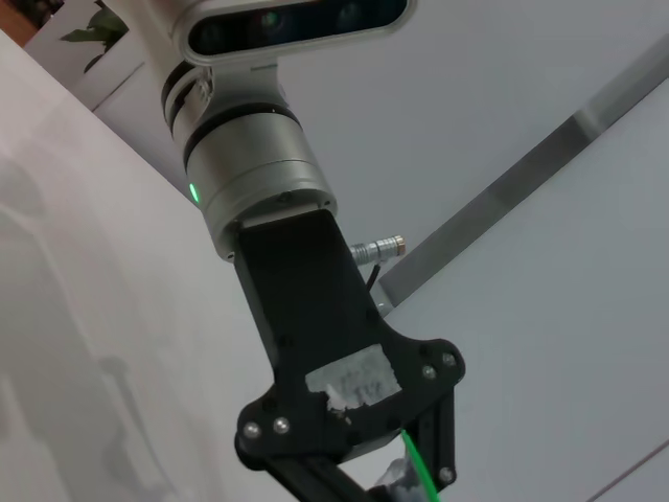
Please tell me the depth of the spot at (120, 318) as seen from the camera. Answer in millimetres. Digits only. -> 454
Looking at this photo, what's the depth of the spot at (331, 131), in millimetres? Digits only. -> 781
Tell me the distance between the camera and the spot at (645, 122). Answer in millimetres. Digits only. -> 837
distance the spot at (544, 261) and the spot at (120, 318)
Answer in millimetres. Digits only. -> 544
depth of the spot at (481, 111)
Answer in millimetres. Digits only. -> 815
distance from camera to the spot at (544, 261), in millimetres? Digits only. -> 805
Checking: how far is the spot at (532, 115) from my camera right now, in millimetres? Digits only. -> 839
